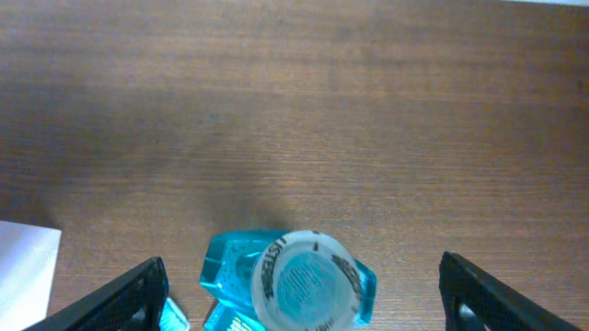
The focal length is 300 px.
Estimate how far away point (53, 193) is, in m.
0.250
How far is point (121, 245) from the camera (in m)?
0.242
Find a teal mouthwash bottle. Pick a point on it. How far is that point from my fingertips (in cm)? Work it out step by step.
Where the fingertips would meet: at (291, 274), depth ~ 9.5 cm
Teal mouthwash bottle: at (289, 284), depth ~ 8.1 cm
Forward = object depth - fingertip depth = 8.1 - 9.5 = -1.4 cm
Right of the fingertips ~ 0.0 cm
Down from the fingertips ~ -0.2 cm
Straight-line distance = sqrt(forward**2 + right**2 + down**2) = sqrt((-1.4)**2 + 0.0**2 + (-0.2)**2) = 1.4 cm
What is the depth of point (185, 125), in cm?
28.1
